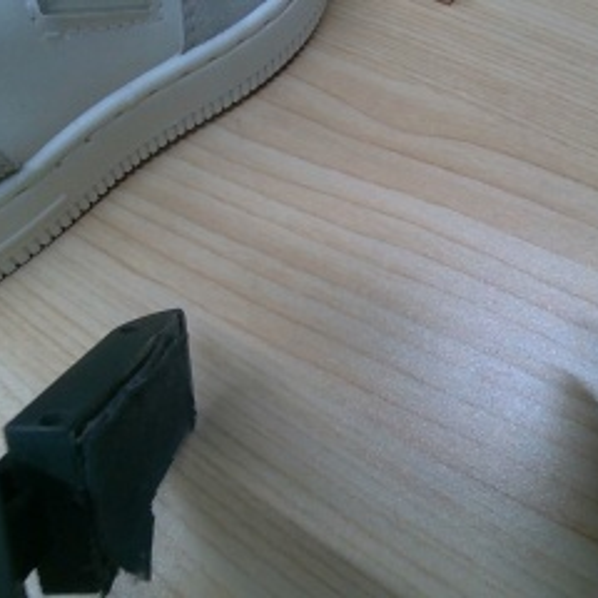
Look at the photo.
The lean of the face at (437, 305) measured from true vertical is 90 deg.
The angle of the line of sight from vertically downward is 30 deg.
